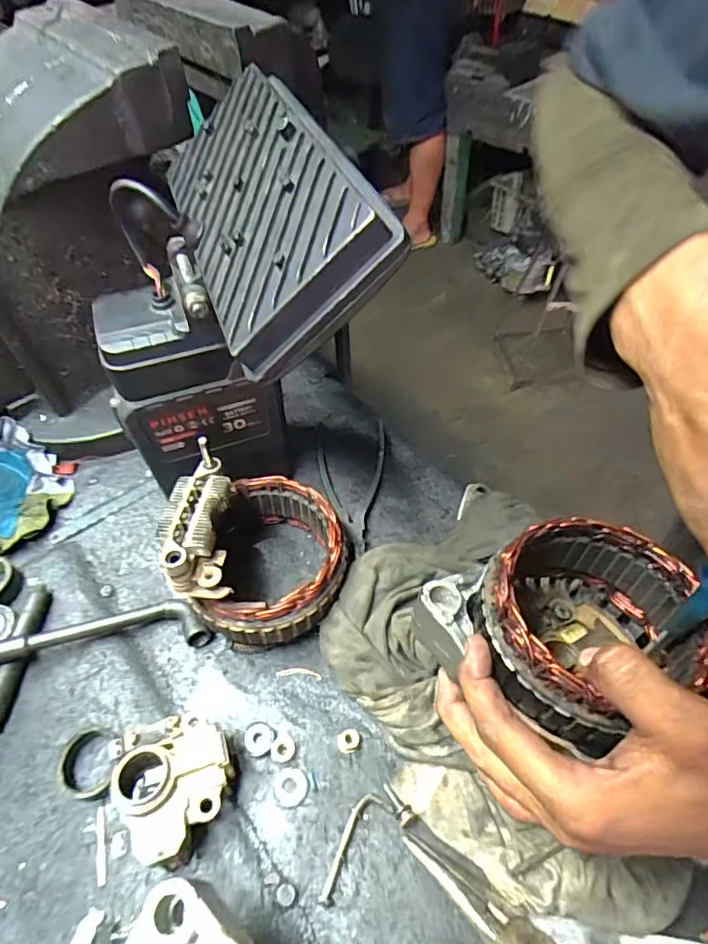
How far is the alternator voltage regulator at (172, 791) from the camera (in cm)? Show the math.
Edges: (172, 716), (172, 867)
Real size ≈ 8.9 cm
Size in the image = 867 - 716 = 151 px
Focal length ≈ 530 px
Distance from the camera = focal length · real size / size in the image = 530 · 8.9 / 151 = 31.2 cm
